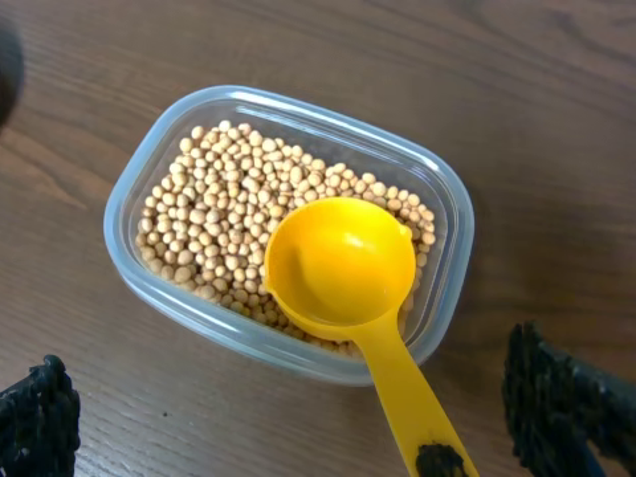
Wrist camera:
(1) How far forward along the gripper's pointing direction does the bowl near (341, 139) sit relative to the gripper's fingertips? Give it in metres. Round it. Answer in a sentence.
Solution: Moving straight along its axis, the tool tip reaches the level of the bowl near (341, 139) after 0.15 m.
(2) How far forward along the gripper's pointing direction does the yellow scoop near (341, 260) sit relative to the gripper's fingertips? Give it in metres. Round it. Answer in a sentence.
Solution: Moving straight along its axis, the tool tip reaches the level of the yellow scoop near (341, 260) after 0.12 m.
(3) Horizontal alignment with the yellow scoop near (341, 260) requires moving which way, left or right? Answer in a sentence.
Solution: Horizontally, the yellow scoop near (341, 260) is offset from the gripper to the right.
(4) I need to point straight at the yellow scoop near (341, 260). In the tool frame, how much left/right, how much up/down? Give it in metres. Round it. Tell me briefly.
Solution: Go 0.03 m to the right and 0.03 m down.
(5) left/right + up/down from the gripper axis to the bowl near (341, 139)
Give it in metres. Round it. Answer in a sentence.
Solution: Getting the TCP in line with the bowl near (341, 139) takes 0.03 m to the right and 0.02 m up.
